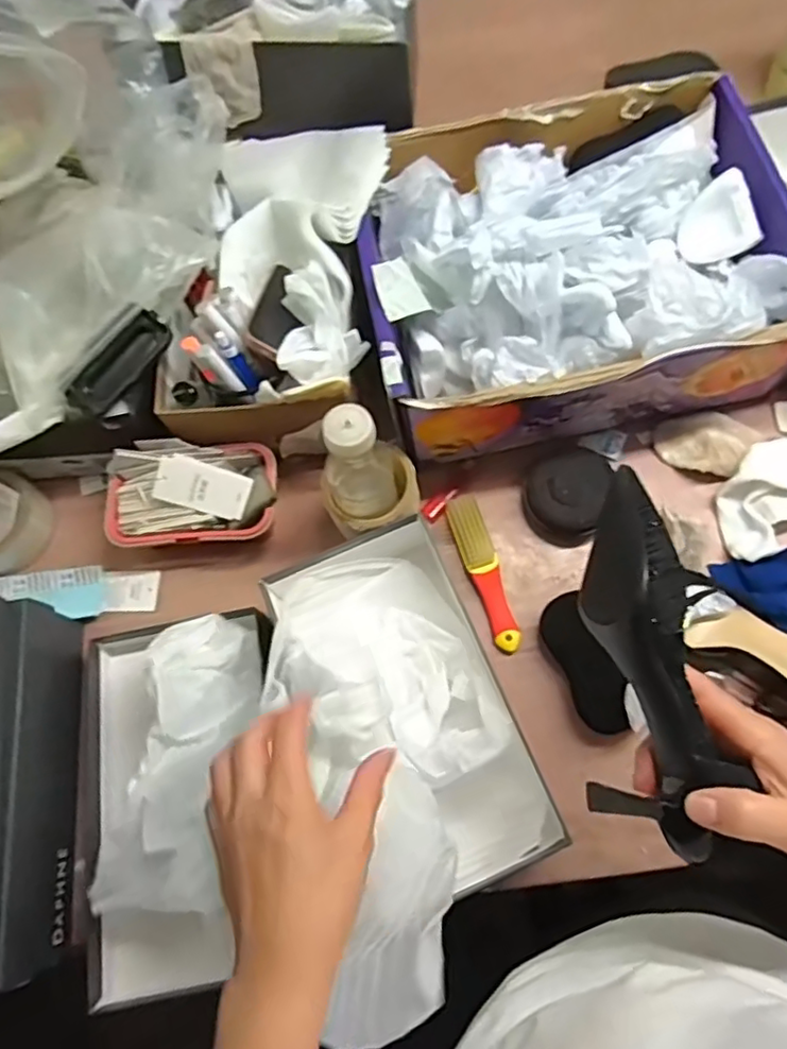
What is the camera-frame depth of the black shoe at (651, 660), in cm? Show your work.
Edge pixels: (596, 528), (709, 856)
Real size across the view: about 20.0 cm
Size in the image = sqrt((709 - 596)^2 + (856 - 528)^2) = 347 px
Focal length: about 660 px
Distance from the camera = focal length * real size / size in the image = 660 * 20.0 / 347 = 38.0 cm
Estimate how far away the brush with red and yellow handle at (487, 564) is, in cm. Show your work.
Edge pixels: (455, 495), (515, 652)
Real size across the view: about 16.7 cm
Size in the image = sqrt((515 - 455)^2 + (652 - 495)^2) = 168 px
Distance from the camera = focal length * real size / size in the image = 660 * 16.7 / 168 = 65.6 cm
